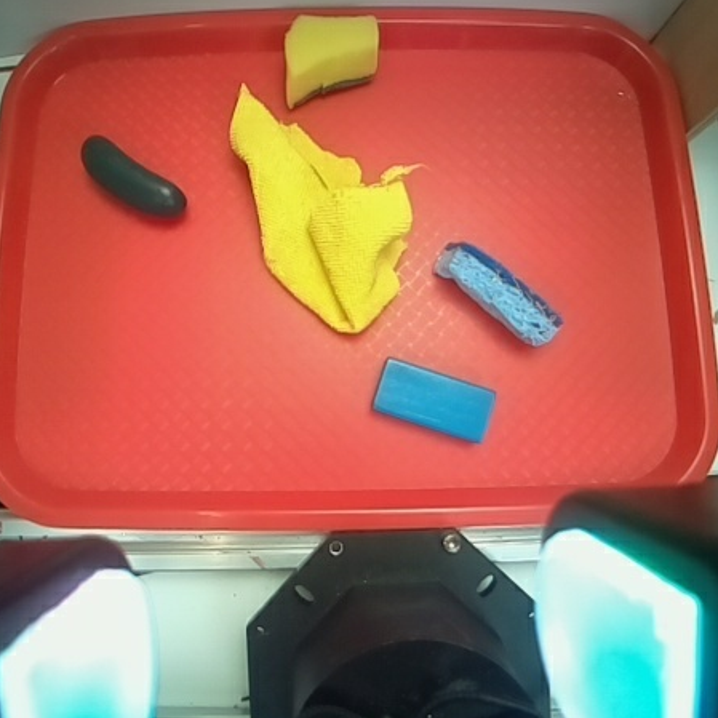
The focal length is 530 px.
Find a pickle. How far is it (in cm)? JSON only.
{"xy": [131, 178], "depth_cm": 28.0}
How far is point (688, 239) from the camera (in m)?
0.279
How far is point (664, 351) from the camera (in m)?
0.287
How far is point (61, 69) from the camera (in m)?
0.300
